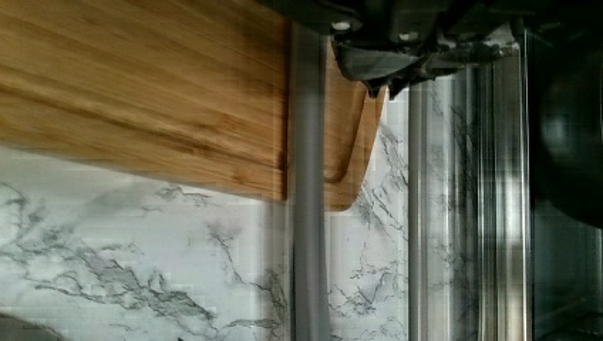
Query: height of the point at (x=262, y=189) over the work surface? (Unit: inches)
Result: 0.8
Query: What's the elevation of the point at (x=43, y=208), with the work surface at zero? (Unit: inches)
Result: 0.0
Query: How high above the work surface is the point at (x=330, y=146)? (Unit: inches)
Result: 0.8
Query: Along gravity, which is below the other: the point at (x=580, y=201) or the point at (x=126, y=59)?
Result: point at (x=126, y=59)
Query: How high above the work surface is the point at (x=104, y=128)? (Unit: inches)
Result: 0.7
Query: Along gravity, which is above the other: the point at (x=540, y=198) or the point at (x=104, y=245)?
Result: point at (x=540, y=198)
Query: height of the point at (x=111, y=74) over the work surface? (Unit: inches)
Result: 0.8
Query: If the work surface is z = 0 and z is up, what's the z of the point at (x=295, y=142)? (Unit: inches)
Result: 1.2
